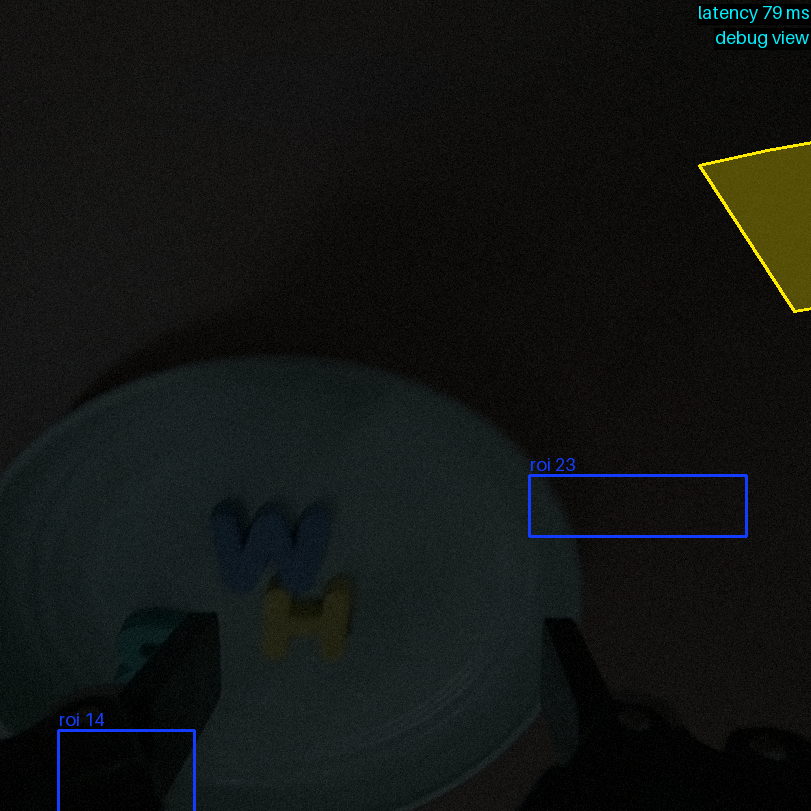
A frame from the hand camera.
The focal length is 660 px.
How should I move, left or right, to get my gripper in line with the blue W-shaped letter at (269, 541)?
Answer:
Left
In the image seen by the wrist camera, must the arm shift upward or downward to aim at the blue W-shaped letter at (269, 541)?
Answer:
Up
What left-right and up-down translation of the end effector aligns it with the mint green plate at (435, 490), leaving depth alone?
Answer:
Right by 1 centimetre, up by 3 centimetres
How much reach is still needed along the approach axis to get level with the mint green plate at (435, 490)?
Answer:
6 centimetres
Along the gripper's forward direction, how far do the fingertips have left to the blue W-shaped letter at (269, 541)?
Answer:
5 centimetres
